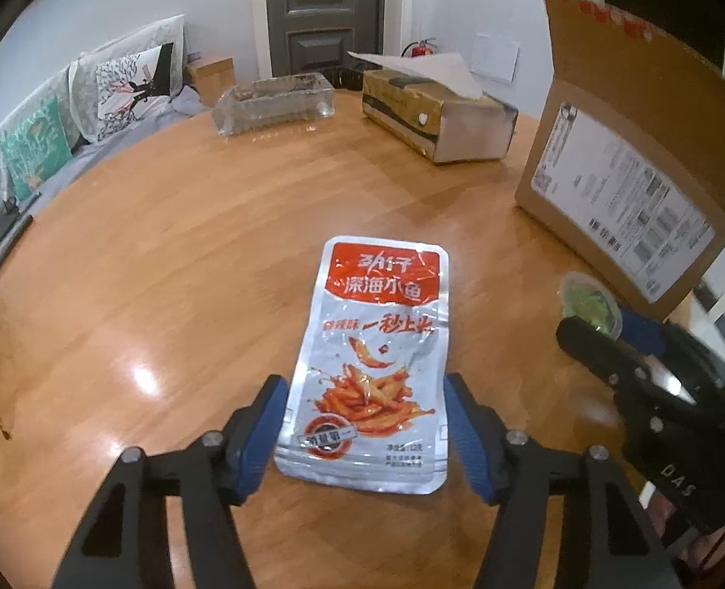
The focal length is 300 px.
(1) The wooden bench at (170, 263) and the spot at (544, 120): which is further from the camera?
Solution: The wooden bench at (170, 263)
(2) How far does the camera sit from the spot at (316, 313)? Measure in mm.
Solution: About 138 mm
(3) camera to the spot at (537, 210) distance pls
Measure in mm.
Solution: About 175 mm
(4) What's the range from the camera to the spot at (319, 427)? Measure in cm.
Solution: About 10.5 cm
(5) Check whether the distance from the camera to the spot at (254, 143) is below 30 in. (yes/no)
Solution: Yes
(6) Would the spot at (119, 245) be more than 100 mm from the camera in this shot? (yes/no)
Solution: Yes
